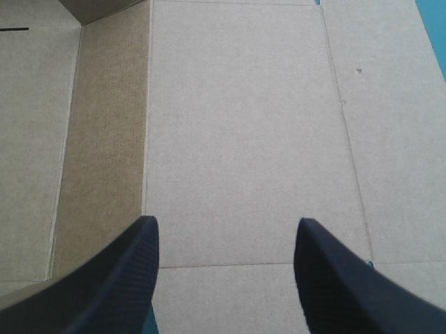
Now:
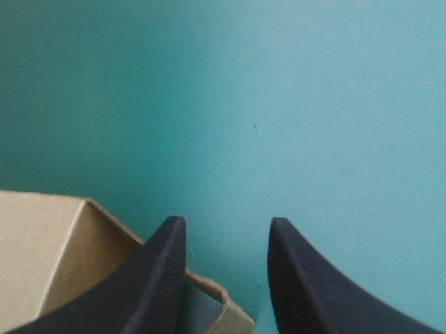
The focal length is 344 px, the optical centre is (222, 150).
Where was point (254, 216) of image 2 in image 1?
[310, 87]
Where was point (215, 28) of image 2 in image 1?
out of view
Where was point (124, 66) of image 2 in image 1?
out of view
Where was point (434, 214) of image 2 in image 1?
out of view
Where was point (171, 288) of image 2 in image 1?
on the gripper
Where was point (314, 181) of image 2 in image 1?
[377, 59]
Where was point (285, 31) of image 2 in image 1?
out of view
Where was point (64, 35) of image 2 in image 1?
out of view
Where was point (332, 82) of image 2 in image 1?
out of view
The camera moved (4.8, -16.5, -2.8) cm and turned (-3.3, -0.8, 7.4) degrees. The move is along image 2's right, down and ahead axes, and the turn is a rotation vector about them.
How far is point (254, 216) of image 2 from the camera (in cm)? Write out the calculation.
Same point in image 1: (310, 87)
Lens distortion: small
Corrected for the turn = (310, 87) rotated by (3.3, 0.8, -7.4) degrees = (306, 55)
Disparity in y = 55 - 216 = -161 px
Pixels from centre = 55 - 150 = -95 px
Depth = (focal length × move down - pixels from centre × move ahead) / disparity = (344 × (-16.5) - (-95) × (-2.8)) / (-161) = (-5676 - 266) / (-161) = -5942 / (-161) = 36.9 cm
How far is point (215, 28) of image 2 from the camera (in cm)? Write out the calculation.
Same point in image 1: out of view, so can't triangulate
Depth ≈ 46.1 cm
